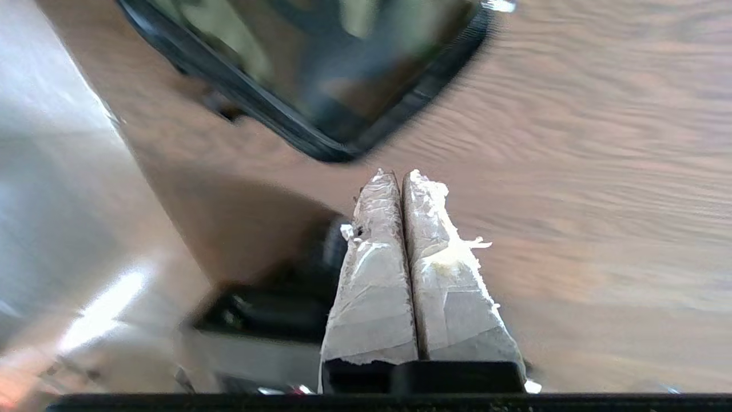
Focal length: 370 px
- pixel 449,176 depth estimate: 51 cm
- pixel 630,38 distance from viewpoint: 35 cm
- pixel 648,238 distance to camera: 47 cm
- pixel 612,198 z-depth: 45 cm
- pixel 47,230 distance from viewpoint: 92 cm
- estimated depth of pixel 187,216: 73 cm
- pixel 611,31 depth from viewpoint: 36 cm
